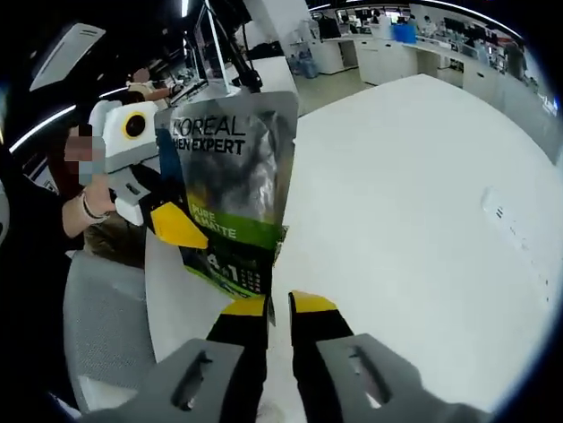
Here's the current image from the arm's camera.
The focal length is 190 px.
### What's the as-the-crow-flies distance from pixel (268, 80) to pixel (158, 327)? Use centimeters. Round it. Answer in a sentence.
The vector from pixel (268, 80) to pixel (158, 327) has a length of 199 cm.

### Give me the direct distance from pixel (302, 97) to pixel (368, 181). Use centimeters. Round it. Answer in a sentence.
The segment joining pixel (302, 97) and pixel (368, 181) has a length of 250 cm.

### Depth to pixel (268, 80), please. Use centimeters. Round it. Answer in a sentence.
The image puts pixel (268, 80) at a depth of 154 cm.

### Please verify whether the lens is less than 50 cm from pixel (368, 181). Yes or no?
yes

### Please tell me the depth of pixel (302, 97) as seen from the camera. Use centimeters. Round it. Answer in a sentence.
From the viewpoint of this photo, pixel (302, 97) is 224 cm away.

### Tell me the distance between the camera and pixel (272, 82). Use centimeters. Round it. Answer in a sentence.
The camera is separated from pixel (272, 82) by 157 cm.

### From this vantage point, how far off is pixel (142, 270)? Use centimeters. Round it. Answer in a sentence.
In this image, the depth of pixel (142, 270) is roughly 32 cm.

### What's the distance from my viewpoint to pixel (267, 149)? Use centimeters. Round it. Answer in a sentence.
The depth of pixel (267, 149) is 8 cm.

